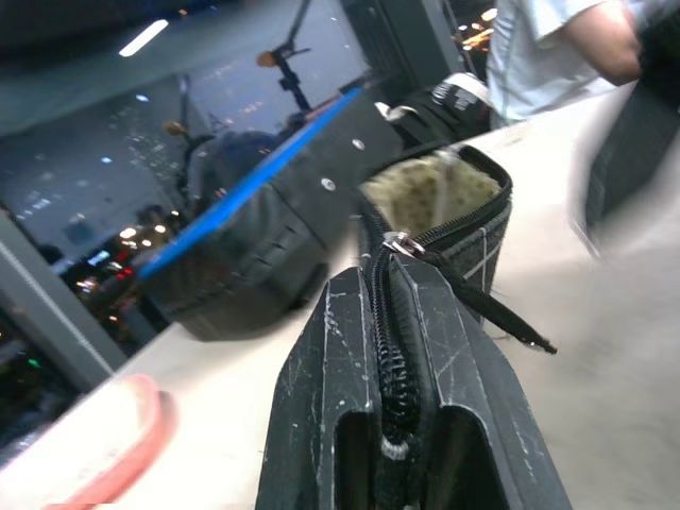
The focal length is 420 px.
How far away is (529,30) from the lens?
900 mm

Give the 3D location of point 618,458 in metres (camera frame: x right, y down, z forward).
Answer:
(0.099, 0.073, 0.149)

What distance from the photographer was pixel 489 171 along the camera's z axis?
0.176m

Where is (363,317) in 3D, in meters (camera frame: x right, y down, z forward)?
(0.004, 0.010, 0.069)

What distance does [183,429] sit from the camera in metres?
0.322

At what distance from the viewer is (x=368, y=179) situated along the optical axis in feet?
0.626

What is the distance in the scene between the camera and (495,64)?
900mm

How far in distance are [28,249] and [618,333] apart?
0.958 meters

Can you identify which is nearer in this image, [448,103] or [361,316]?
[361,316]

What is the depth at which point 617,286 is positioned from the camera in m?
0.223

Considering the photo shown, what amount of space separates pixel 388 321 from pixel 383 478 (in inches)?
1.00

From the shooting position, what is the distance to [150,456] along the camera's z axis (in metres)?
0.307

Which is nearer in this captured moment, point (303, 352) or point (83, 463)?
point (303, 352)

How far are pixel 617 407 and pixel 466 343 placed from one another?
144mm

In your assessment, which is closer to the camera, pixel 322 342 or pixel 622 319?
pixel 322 342

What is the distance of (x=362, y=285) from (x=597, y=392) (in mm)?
152

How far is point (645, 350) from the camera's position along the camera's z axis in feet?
0.598
